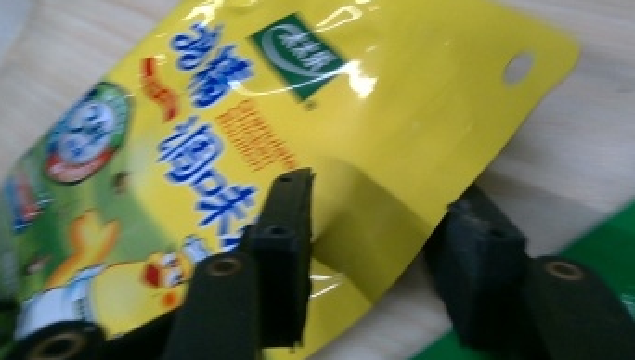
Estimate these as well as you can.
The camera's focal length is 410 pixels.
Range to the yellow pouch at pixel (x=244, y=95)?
The distance between the lens and the yellow pouch at pixel (x=244, y=95) is 13.2 cm.

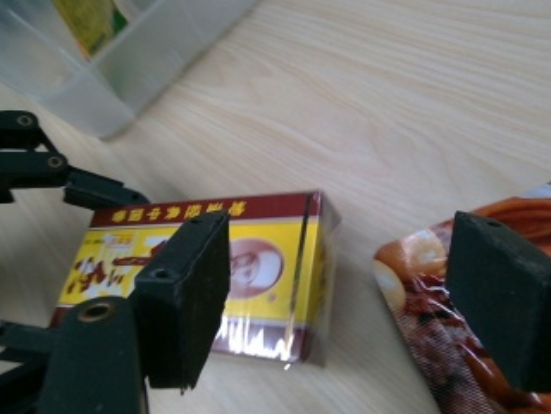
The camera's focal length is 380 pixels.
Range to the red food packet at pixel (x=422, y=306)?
The distance between the lens and the red food packet at pixel (x=422, y=306) is 13.5 cm.

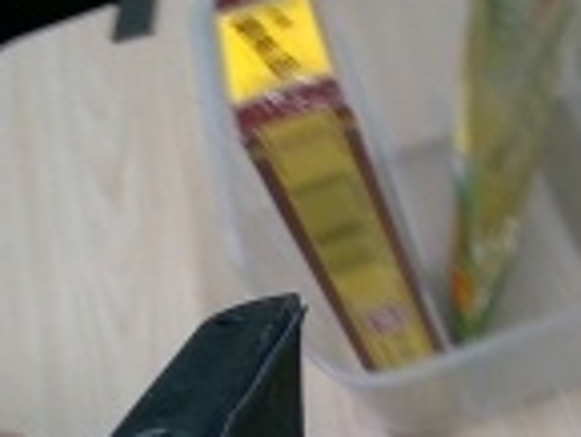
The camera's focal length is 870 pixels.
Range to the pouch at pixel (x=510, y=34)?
The distance between the lens and the pouch at pixel (x=510, y=34) is 18.5 cm.

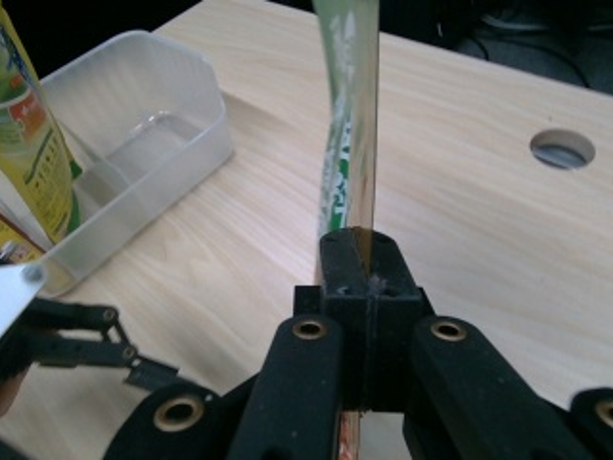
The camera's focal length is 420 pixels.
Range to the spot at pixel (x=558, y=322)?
The distance between the lens and the spot at pixel (x=558, y=322) is 26.1 cm.

